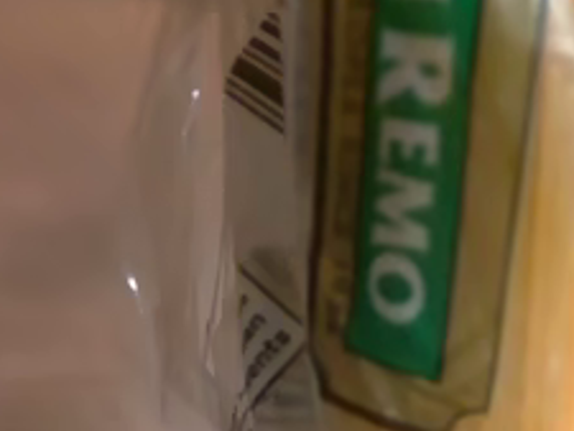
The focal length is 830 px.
### Depth reading at point (72, 353)?
That's 51cm.

### what is distance of point (62, 388) to the camera
The camera is 50cm from point (62, 388).

### Let me know whether point (151, 409) is farther from the camera than 28cm. Reply YES or NO.
YES

